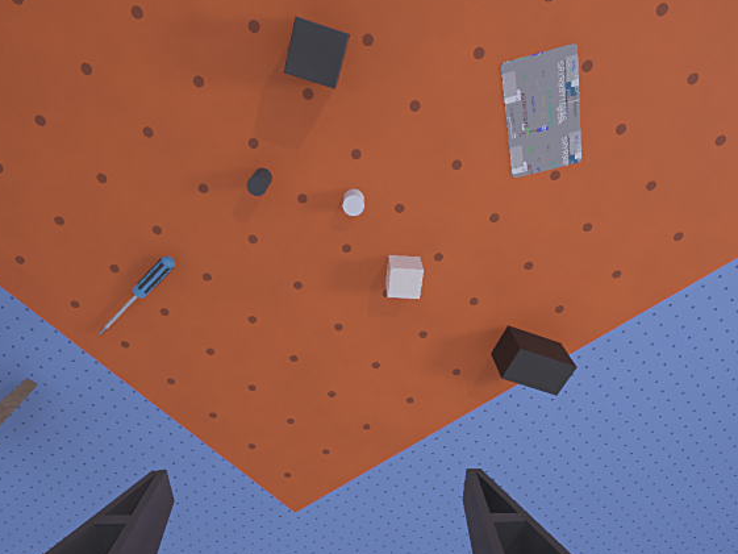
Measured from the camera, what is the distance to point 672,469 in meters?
1.550

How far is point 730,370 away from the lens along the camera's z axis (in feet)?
4.523

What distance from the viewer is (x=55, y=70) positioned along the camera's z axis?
13.48 inches

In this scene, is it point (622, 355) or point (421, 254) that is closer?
point (421, 254)

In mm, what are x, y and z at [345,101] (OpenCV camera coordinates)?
(-18, -130, 357)

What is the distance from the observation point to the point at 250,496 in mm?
1567

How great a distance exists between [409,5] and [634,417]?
1489 millimetres

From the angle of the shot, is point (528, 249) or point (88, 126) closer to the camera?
point (88, 126)

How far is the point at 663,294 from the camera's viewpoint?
1.432 feet

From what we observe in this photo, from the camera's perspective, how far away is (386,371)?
1.535 feet

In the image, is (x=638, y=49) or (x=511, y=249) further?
(x=511, y=249)

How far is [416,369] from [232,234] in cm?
21.5

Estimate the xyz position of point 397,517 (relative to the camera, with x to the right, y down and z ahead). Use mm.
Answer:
(99, 826, 1628)

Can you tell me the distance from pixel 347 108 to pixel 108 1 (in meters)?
0.176

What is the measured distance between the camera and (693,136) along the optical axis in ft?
1.231

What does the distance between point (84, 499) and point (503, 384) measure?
64.99 inches

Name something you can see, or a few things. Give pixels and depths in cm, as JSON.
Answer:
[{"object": "block", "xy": [316, 53], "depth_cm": 30.0}, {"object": "card", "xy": [542, 111], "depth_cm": 36.3}, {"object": "screwdriver", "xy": [146, 284], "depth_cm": 40.6}, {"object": "cap", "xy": [353, 201], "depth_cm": 37.3}]

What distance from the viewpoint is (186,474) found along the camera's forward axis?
4.972 feet
